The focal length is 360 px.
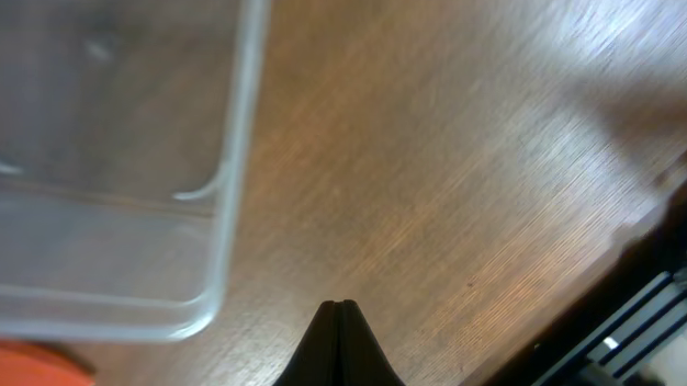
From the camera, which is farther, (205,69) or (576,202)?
(576,202)

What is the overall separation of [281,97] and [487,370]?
25.8 cm

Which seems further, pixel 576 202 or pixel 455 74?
pixel 576 202

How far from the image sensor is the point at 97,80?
0.636 feet

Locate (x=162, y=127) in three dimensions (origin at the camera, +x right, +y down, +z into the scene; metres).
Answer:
(-0.104, -0.038, 0.205)

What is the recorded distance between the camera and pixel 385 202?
0.757 ft

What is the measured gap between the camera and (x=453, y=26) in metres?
0.203

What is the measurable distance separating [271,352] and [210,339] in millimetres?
44

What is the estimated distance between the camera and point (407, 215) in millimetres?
235

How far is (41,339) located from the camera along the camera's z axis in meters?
0.236

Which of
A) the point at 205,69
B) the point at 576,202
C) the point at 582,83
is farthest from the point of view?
the point at 576,202

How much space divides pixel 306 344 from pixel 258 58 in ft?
0.564

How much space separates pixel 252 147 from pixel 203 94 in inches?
1.57

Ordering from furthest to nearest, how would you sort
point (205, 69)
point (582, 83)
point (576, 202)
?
point (576, 202)
point (582, 83)
point (205, 69)

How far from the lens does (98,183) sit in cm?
21.0

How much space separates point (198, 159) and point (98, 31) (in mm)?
83

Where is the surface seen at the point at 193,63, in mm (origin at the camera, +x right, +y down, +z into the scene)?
(-83, -72, 196)

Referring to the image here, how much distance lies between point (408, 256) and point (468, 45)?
5.40 inches

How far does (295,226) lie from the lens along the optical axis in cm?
23.0

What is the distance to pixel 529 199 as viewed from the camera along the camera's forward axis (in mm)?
240

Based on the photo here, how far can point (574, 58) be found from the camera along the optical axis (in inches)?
8.48

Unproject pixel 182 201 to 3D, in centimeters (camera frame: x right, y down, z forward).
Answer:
(-9.9, 0.5, 21.8)

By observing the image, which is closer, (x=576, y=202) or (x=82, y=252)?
(x=82, y=252)
